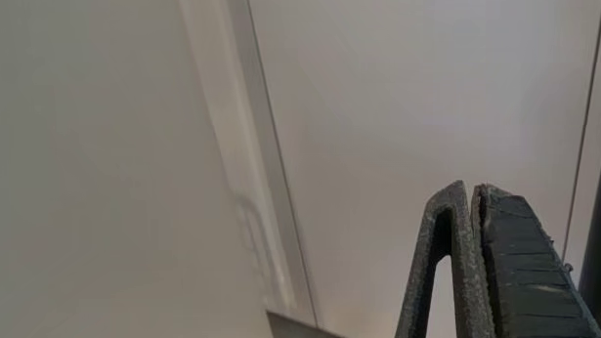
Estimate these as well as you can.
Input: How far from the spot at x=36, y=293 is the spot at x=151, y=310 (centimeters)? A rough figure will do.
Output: 13
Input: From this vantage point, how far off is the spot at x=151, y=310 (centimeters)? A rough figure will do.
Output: 62
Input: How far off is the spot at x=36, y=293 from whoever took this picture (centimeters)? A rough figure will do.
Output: 51
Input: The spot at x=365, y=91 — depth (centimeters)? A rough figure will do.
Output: 59
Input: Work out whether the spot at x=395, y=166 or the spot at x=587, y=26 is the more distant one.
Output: spot at x=395, y=166
